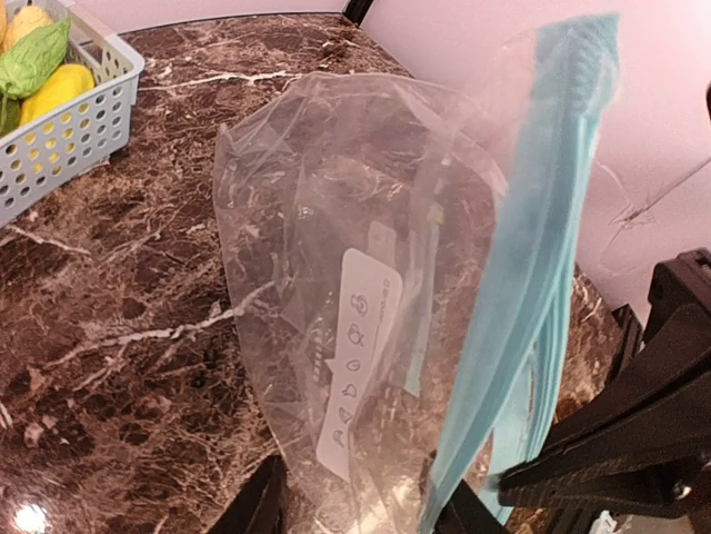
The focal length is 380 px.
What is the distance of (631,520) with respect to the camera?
0.313m

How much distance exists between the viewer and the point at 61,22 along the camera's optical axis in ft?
0.735

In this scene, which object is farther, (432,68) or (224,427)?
(432,68)

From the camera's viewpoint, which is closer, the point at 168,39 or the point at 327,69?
the point at 168,39

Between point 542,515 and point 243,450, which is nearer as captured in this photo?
point 243,450

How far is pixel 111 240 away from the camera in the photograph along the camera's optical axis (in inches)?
9.66

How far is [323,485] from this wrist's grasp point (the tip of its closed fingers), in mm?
165

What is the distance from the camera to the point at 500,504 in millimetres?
91

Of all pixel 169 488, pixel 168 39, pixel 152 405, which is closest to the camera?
pixel 169 488

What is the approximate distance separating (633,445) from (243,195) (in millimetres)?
306

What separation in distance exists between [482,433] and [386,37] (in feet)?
2.392

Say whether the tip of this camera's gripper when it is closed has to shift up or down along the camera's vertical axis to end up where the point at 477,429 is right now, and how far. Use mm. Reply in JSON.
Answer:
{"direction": "up", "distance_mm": 21}

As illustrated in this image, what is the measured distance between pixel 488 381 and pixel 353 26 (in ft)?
2.157

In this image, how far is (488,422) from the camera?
0.070 meters

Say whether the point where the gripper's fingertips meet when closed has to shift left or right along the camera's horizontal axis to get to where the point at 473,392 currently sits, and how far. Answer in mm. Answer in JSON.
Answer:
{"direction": "right", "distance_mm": 23}

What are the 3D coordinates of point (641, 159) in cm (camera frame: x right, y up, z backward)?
(42.8, 15.7, -42.1)

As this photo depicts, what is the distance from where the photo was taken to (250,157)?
0.329 m

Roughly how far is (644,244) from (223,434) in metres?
0.610

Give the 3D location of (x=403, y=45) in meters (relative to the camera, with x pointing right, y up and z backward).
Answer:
(0.106, 0.408, -0.612)

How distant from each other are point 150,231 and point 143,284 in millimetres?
43

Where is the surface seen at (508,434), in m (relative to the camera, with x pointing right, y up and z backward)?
(0.041, -0.041, -0.083)

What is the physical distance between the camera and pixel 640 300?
501mm

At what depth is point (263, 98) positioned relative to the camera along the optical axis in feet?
1.249

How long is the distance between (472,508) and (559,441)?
3.9 cm

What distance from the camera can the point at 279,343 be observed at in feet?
0.866

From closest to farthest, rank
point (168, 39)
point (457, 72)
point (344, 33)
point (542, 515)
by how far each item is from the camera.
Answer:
point (542, 515) → point (168, 39) → point (344, 33) → point (457, 72)

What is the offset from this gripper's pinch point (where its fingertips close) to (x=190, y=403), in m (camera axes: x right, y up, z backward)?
(-0.102, -0.032, -0.129)
